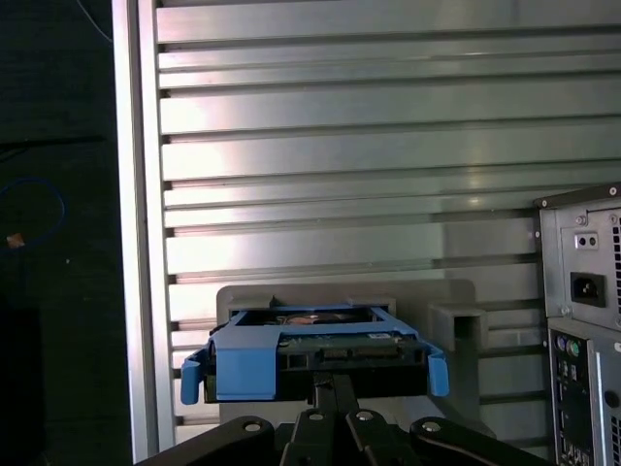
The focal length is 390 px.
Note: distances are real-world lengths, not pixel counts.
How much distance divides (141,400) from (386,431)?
28.6cm

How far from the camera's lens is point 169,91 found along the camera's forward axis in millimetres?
329

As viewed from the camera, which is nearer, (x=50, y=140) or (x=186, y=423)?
(x=186, y=423)

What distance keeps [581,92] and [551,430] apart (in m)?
0.296

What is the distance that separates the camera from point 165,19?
328 millimetres

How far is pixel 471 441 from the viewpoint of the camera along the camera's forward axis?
9.7 cm

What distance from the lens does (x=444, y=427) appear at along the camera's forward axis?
0.104 metres

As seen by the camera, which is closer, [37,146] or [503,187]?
[503,187]

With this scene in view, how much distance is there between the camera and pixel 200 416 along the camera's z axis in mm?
321

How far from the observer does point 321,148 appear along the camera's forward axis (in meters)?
0.329

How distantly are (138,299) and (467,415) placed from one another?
0.964 feet

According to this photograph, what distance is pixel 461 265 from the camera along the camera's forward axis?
13.02 inches

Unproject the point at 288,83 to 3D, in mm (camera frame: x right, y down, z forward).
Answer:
(-19, -133, 330)

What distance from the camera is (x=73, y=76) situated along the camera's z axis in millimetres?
1120

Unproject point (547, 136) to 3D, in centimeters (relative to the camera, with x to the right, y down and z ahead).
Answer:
(20.9, -8.9, 33.5)

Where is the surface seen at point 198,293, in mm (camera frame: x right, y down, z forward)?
(-95, 47, 324)

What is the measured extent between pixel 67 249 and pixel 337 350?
3.864ft

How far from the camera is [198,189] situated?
32.7 centimetres

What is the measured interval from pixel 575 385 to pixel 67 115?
1323 mm

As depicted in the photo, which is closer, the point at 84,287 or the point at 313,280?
the point at 313,280

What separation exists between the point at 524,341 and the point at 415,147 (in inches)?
7.57
